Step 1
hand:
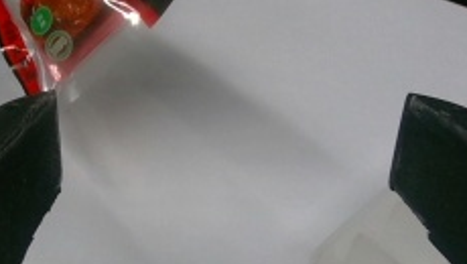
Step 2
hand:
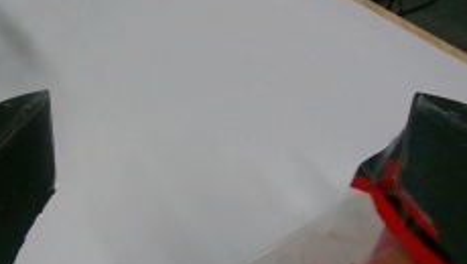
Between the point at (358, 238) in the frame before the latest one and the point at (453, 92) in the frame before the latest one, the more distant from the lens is the point at (453, 92) in the frame before the latest one.
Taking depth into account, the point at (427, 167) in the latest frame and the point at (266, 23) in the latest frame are forty-two centimetres apart.
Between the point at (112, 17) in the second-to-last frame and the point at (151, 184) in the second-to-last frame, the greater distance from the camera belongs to the point at (151, 184) in the second-to-last frame.
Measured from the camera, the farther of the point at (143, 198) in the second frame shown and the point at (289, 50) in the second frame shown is the point at (289, 50) in the second frame shown.
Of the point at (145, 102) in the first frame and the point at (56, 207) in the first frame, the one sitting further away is the point at (145, 102) in the first frame.
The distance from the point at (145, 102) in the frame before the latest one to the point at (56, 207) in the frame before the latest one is twelve centimetres.
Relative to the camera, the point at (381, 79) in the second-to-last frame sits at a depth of thirty-nine centimetres.
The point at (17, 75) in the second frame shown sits forty-one centimetres from the camera.
